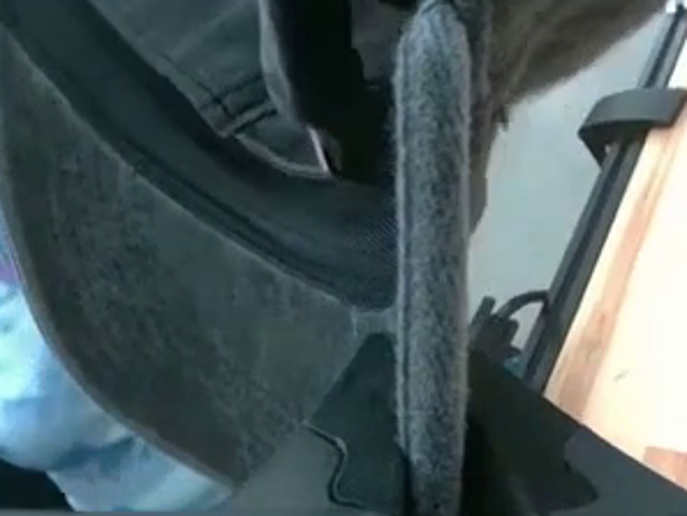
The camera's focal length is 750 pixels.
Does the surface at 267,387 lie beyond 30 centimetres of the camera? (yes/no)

No

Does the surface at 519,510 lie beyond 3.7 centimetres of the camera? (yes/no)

Yes

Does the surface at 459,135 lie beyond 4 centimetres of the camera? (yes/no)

Yes

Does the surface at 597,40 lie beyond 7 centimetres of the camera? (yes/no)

Yes

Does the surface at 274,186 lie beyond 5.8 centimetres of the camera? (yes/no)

Yes

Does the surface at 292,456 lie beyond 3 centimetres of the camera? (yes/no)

Yes

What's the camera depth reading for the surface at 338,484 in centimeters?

6.3 centimetres

